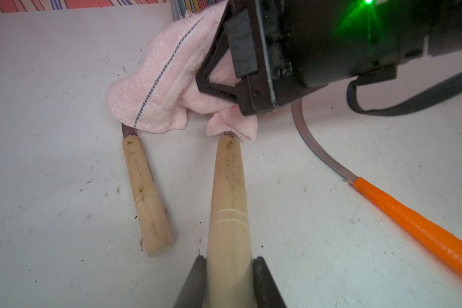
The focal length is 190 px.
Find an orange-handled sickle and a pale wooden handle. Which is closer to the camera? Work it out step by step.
Orange-handled sickle: pixel (408, 218), depth ≈ 18.8 cm
Pale wooden handle: pixel (157, 238), depth ≈ 15.9 cm
Compare the depths: 15.9 < 18.8
Answer: pale wooden handle
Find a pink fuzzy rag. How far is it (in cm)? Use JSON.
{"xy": [150, 98], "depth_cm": 19.6}
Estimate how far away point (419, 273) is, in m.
0.176
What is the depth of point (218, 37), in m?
0.135
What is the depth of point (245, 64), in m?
0.104
